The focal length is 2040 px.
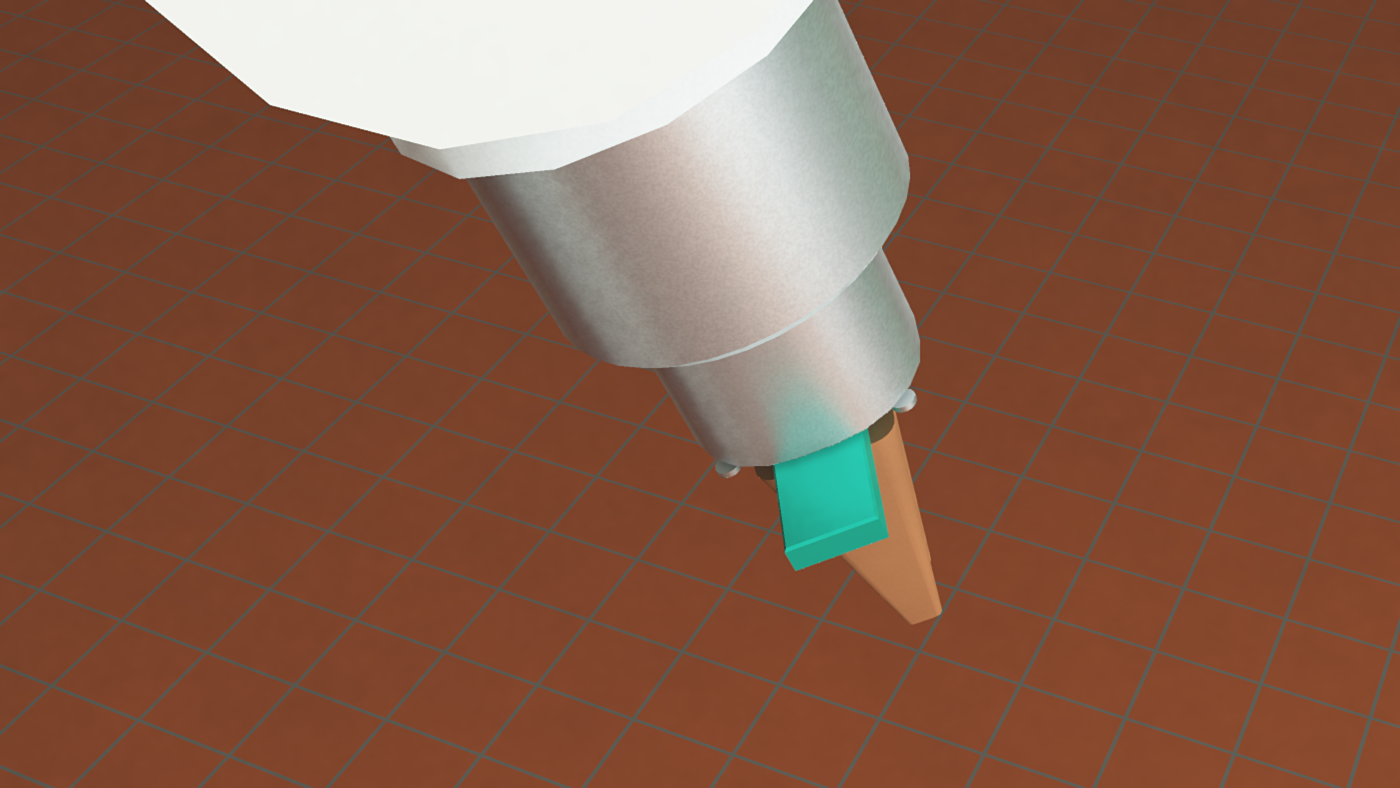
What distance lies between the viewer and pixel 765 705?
0.912m

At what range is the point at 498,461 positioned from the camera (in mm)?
1057

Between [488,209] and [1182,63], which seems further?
[1182,63]

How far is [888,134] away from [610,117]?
0.256 feet

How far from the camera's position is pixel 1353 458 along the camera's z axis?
106.3cm

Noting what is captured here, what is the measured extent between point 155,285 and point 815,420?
891 mm

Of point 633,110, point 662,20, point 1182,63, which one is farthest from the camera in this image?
point 1182,63

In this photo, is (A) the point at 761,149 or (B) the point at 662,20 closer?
(B) the point at 662,20

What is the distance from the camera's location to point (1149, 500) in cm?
103.4

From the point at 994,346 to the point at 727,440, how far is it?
78.7 centimetres

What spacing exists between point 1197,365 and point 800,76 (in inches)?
33.38

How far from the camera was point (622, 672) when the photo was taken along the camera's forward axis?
92.9cm

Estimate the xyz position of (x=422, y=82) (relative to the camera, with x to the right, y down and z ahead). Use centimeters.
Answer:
(-3.7, -4.2, 27.6)

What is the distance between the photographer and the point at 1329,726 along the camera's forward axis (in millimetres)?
904

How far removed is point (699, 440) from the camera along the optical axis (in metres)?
0.386

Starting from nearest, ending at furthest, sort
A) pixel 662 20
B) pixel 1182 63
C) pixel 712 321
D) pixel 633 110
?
pixel 662 20, pixel 633 110, pixel 712 321, pixel 1182 63

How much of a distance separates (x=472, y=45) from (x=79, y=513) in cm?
80.2

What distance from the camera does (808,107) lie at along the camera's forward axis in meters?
0.328

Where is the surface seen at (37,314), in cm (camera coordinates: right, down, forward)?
(-37.8, -4.5, 116.6)

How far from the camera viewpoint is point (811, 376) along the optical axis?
36.4 centimetres

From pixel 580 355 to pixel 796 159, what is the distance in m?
0.811

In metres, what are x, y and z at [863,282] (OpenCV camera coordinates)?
(0.029, -0.020, 0.362)

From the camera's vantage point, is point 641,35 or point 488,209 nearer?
point 641,35
